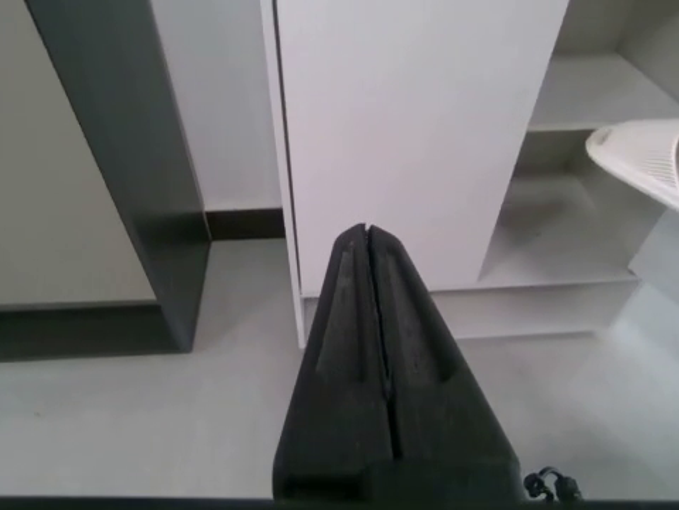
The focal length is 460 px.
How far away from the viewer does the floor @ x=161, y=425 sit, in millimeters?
It's 678 millimeters away.
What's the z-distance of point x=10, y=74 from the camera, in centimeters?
About 41.6 centimeters from the camera.
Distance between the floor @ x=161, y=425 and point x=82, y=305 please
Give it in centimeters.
The distance is about 21.1 centimeters.
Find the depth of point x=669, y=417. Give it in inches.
28.0 inches or so.
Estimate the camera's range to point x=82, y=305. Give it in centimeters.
Estimated at 65.0 centimeters.
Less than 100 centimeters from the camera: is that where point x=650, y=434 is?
yes
